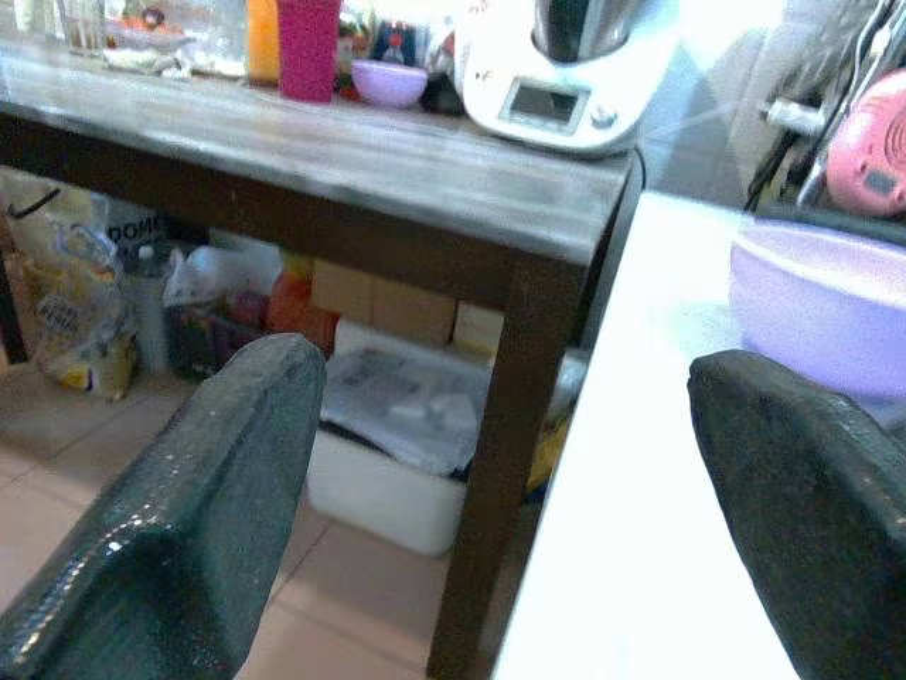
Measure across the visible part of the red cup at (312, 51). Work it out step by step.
True size: about 8.2 cm
Edge pixels: (281, 51), (334, 51)
Size in the image = 334 - 281 = 53 px
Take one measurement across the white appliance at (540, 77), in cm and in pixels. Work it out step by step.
True size: about 28.4 cm
Edge pixels: (463, 77), (661, 77)
Size in the image = 661 - 463 = 198 px
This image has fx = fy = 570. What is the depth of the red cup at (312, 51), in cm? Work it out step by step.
Distance = focal length * true size / size in the image = 570 * 8.2 / 53 = 88.2 cm
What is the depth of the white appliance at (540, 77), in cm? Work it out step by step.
Distance = focal length * true size / size in the image = 570 * 28.4 / 198 = 81.8 cm
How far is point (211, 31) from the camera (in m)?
1.165
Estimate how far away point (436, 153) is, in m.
0.706
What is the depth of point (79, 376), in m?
1.232
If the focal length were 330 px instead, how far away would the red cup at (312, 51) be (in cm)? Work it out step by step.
Distance = focal length * true size / size in the image = 330 * 8.2 / 53 = 51.1 cm
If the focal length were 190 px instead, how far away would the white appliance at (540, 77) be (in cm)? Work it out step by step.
Distance = focal length * true size / size in the image = 190 * 28.4 / 198 = 27.3 cm
